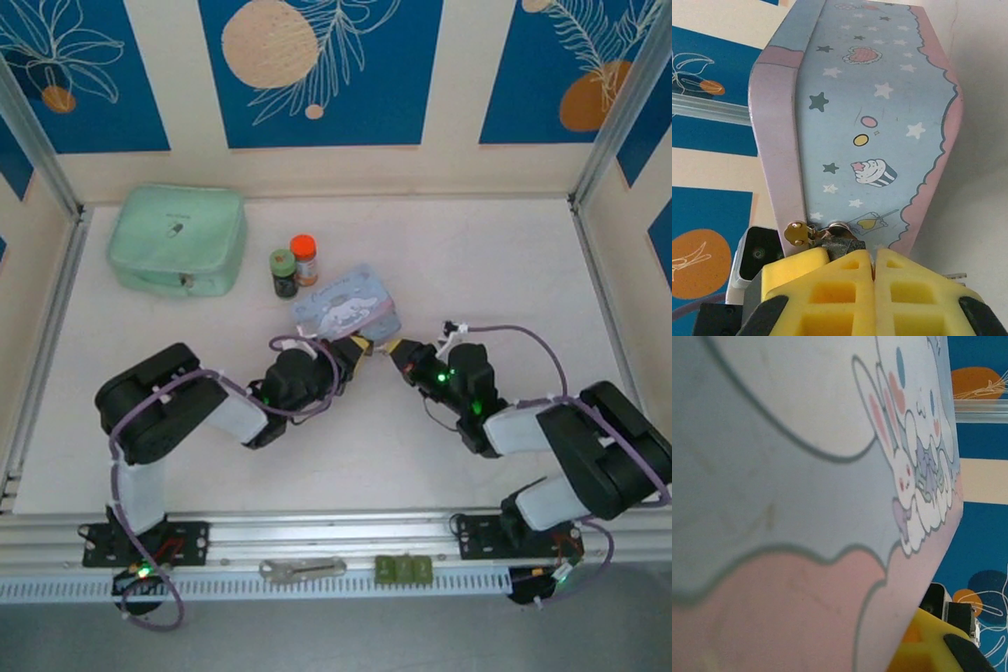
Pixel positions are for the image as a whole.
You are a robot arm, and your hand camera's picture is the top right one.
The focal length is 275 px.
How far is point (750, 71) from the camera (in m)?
0.667
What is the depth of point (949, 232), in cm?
19.1
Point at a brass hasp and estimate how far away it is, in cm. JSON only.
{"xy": [796, 233], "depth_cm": 13.5}
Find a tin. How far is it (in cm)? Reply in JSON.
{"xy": [871, 112], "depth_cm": 9.4}
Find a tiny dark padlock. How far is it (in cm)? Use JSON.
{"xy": [841, 241], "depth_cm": 13.3}
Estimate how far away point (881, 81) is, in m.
0.095
